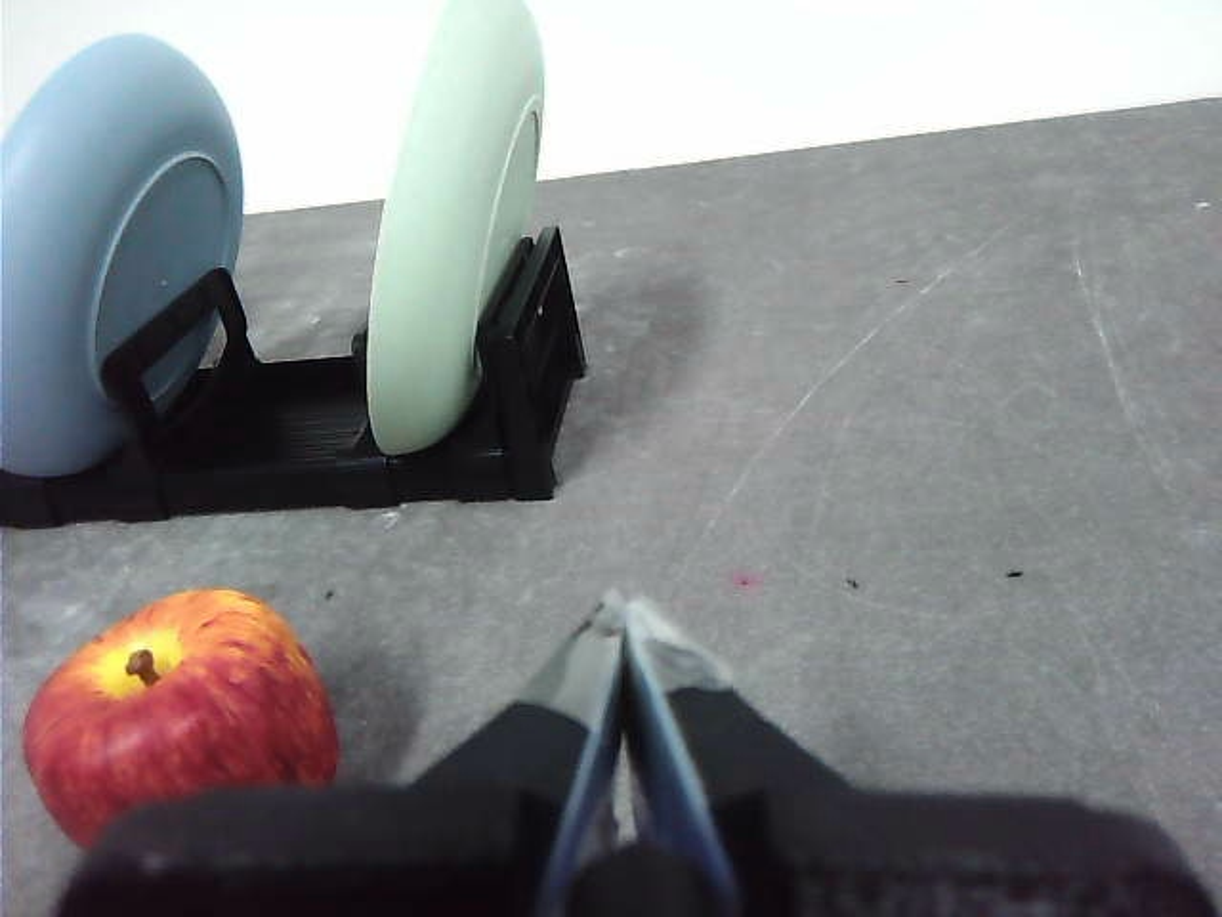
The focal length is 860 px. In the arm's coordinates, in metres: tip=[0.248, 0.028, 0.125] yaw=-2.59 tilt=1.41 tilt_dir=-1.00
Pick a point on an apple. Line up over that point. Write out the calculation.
Apple: pixel (197, 696)
Spot straight below the gripper: below the picture
Offset right in the picture ≈ -0.111 m
Offset up in the picture ≈ 0.049 m
Picture right, in the arm's axes = (cos(yaw), sin(yaw)) = (cos(-2.59), sin(-2.59)) = (-0.852, -0.524)
Picture up, in the arm's axes = (-sin(yaw), cos(yaw)) = (0.524, -0.852)
Move = offset right · picture right + offset up · picture up = -0.111 · (-0.852, -0.524) + 0.049 · (0.524, -0.852) = (0.120, 0.016) m
New position = tip + move = (0.248, 0.028) + (0.120, 0.016) = (0.368, 0.044) m
Length of the move = √(0.120² + 0.016²) = 0.121 m
Already lined up (within 0.02 m)? 0.121 ≥ 0.02, so no
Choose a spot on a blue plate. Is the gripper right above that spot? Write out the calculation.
Blue plate: pixel (121, 153)
Spot straight below the gripper: below the picture
Offset right in the picture ≈ -0.186 m
Offset up in the picture ≈ 0.233 m
Picture right, in the arm's axes = (cos(yaw), sin(yaw)) = (cos(-2.59), sin(-2.59)) = (-0.852, -0.524)
Picture up, in the arm's axes = (-sin(yaw), cos(yaw)) = (0.524, -0.852)
Move = offset right · picture right + offset up · picture up = -0.186 · (-0.852, -0.524) + 0.233 · (0.524, -0.852) = (0.281, -0.101) m
New position = tip + move = (0.248, 0.028) + (0.281, -0.101) = (0.529, -0.073) m
Length of the move = √(0.281² + (-0.101)²) = 0.299 m
Lined up (within 0.02 m)? 0.299 ≥ 0.02, so no
